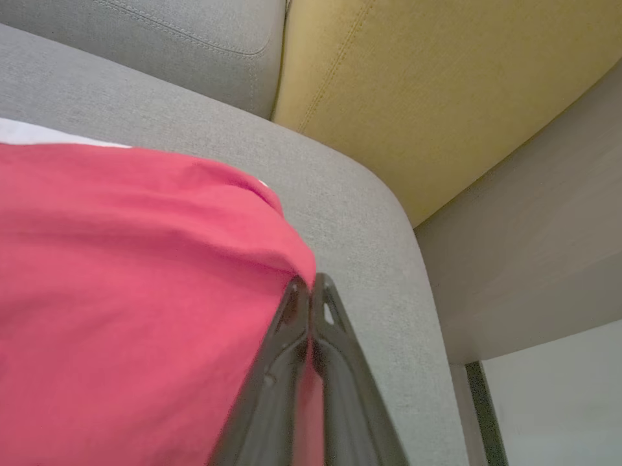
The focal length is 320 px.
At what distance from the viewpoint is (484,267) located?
46.8 centimetres

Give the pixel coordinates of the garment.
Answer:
[86,292]

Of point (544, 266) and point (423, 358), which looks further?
point (544, 266)

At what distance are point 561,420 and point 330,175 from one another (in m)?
0.597

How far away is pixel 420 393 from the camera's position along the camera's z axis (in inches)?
8.51

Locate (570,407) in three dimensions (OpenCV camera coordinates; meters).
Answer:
(0.445, 0.298, 0.512)

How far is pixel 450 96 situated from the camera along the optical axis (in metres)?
0.367

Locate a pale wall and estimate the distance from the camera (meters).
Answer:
(571,213), 0.381 meters

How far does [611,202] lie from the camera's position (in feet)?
1.135

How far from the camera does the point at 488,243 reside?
47.3 cm

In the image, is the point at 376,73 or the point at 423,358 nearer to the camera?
the point at 423,358

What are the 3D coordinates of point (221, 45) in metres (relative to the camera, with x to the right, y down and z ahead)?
(-0.115, -0.241, 0.424)

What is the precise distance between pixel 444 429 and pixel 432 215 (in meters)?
0.429

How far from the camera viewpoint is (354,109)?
386 millimetres

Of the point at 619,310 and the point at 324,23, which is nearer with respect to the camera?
the point at 324,23

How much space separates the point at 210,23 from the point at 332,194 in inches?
12.10

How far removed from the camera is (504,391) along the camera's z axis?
61.1 cm

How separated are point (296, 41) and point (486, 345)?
600 millimetres

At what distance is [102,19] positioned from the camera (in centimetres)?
36.0
